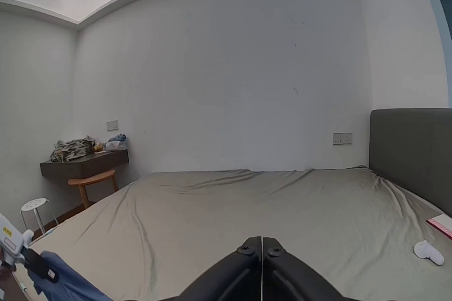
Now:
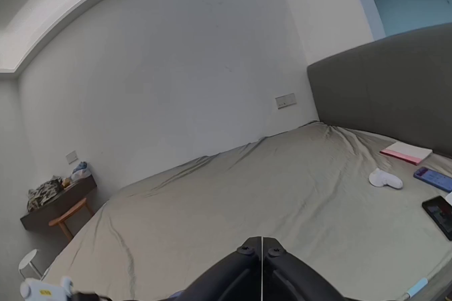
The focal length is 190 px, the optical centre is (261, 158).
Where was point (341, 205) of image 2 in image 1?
[385, 269]
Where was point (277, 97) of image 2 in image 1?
[335, 133]
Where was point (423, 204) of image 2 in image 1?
out of view
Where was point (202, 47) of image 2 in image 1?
[276, 62]
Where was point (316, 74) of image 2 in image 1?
[379, 121]
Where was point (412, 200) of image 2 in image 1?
[447, 279]
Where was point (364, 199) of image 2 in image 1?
[406, 268]
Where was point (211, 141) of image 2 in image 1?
[258, 157]
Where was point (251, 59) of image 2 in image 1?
[320, 88]
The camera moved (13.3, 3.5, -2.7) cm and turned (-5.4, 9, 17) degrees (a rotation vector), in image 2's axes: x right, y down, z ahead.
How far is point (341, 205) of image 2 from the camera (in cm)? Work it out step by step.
Same point in image 1: (385, 269)
Lens distortion: too large to triangulate
Depth by eye ≈ 55.0 cm
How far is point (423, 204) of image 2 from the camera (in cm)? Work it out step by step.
Same point in image 1: out of view, so can't triangulate
Depth by eye ≈ 39.9 cm
